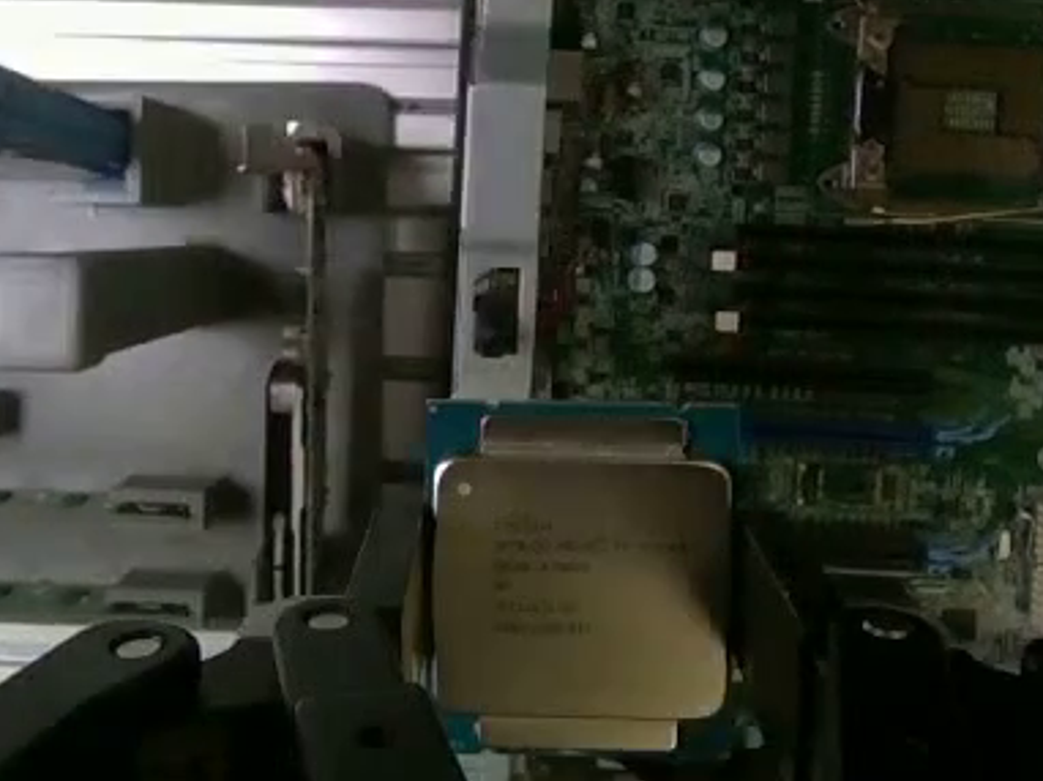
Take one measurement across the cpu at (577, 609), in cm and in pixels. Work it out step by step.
Actual span: about 4.4 cm
Opposite edges: (575, 749), (582, 405)
Span in pixels = sqrt((582 - 575)^2 + (749 - 405)^2) = 344 px
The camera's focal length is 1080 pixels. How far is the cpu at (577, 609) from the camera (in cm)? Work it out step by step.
Depth = focal length * actual span / span in pixels = 1080 * 4.4 / 344 = 13.8 cm
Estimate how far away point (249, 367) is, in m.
0.401
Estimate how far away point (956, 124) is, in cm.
37.7
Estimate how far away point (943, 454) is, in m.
0.379
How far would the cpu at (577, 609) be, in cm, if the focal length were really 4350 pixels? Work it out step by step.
Depth = focal length * actual span / span in pixels = 4350 * 4.4 / 344 = 55.6 cm
